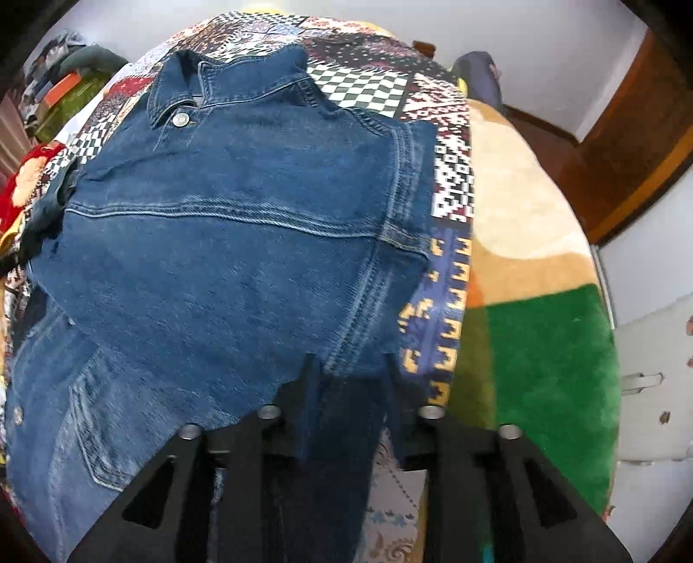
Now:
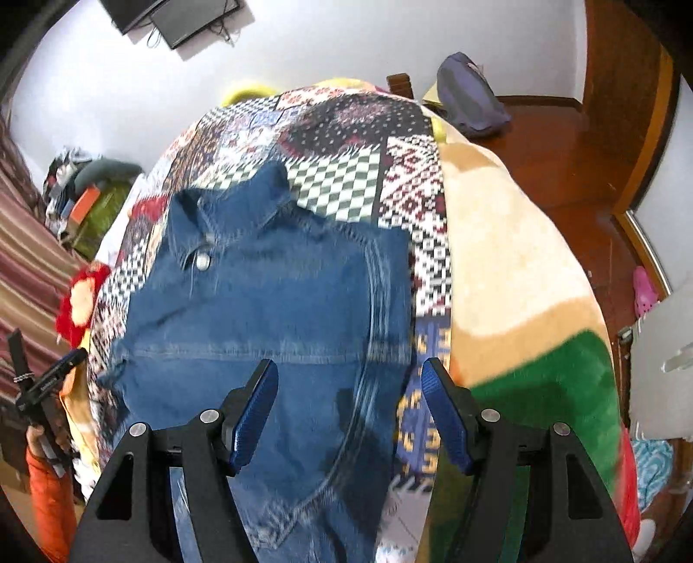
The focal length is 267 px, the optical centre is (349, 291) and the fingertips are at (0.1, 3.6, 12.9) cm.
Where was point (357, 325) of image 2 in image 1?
[371, 202]
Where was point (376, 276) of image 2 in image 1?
[405, 154]
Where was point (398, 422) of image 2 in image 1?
[401, 332]
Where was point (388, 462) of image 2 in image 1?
[390, 384]
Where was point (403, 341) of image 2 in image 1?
[425, 232]
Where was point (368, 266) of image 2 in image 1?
[396, 144]
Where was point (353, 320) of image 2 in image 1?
[366, 197]
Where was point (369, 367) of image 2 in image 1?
[382, 249]
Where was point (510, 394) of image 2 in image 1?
[529, 323]
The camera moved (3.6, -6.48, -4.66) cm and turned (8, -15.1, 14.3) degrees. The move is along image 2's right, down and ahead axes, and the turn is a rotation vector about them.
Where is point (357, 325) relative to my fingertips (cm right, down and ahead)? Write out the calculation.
Same point in image 1: (371, 202)
Lens distortion: small
Without the rotation = (371, 202) rotated by (-8, 15.1, -14.3) degrees = (423, 227)
Shift in y = 227 - 325 = -98 px
Pixels from centre = 227 - 291 = -64 px
Depth = (focal length * move down - pixels from centre * move ahead) / shift = (267 * (-6.48) - (-64) * (-4.66)) / (-98) = (-1730.16 - 298.24) / (-98) = -2028.4 / (-98) = 20.7 cm
Right of the camera = (x - centre x) * depth / focal length = (357 - 349) * 20.7 / 267 = 0.6 cm
Down from the camera = (y - centre y) * depth / focal length = (325 - 291) * 20.7 / 267 = 2.6 cm
Offset = (right, down, depth) - fingertips = (0.6, 2.6, 20.7) - (0.1, 3.6, 12.9) = (0.5, -1.0, 7.8) cm
Between the fingers? no
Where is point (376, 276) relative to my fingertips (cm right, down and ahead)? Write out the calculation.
Same point in image 1: (405, 154)
Lens distortion: too large to triangulate
Depth by eye ~ 21.4 cm
Right of the camera = (x - centre x) * depth / focal length = (376 - 349) * 21.4 / 267 = 2.2 cm
Down from the camera = (y - centre y) * depth / focal length = (276 - 291) * 21.4 / 267 = -1.2 cm
Offset = (right, down, depth) - fingertips = (2.2, -1.2, 21.4) - (0.1, 3.6, 12.9) = (2.1, -4.8, 8.5) cm
Between the fingers? no
